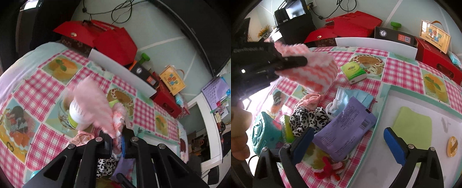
Looking through the camera, the pink-and-white fluffy cloth at (311, 67) is about 4.4 inches away.
The straight-line distance between the pink-and-white fluffy cloth at (311, 67) and pixel (364, 168) is 6.9 inches.
From where the picture was taken, the leopard-print scrunchie at (308, 120) is about 5.1 inches away.
Straight-line distance, the leopard-print scrunchie at (308, 120) to the bench at (401, 69): 10.6 inches.
The camera sees pixel (379, 172) at a depth of 4.1 inches.
